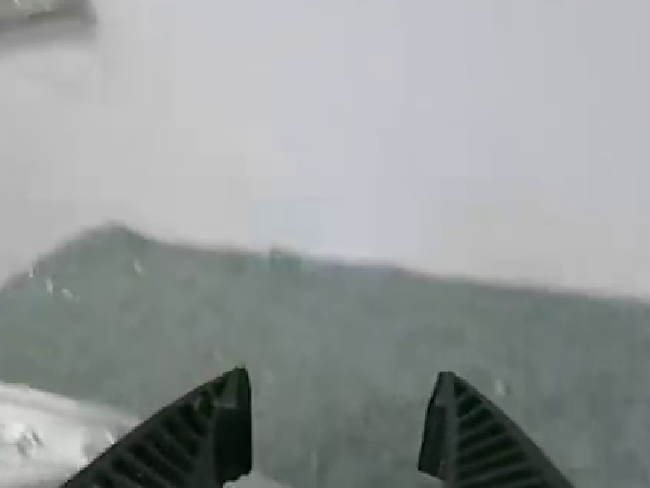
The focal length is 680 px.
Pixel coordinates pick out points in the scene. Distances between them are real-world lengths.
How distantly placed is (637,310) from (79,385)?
0.418 metres

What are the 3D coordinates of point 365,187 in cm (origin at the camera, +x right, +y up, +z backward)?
(3.2, 4.5, -55.0)

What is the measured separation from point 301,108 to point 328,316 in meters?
0.166

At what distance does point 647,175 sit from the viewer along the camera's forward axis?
429mm

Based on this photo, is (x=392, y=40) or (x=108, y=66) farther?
(x=108, y=66)

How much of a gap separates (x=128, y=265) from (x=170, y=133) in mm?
150

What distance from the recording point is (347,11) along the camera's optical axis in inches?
18.66

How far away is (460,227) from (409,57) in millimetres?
133

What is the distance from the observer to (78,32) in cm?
62.3

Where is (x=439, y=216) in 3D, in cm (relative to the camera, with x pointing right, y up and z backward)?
(8.8, 2.1, -52.6)

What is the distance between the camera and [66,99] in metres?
0.691

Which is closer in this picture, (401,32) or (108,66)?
(401,32)

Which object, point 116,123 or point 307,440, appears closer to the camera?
point 307,440

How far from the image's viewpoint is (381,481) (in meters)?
0.396

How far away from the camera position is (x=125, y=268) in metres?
0.694

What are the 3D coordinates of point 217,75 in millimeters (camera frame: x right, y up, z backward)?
(-89, 140, -569)

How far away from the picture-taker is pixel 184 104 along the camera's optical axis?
1.993 feet

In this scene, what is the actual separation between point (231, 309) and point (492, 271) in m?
0.219

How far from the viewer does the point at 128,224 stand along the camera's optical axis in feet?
2.463

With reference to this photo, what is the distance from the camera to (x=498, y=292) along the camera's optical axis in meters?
0.517

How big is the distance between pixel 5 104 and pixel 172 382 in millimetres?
418
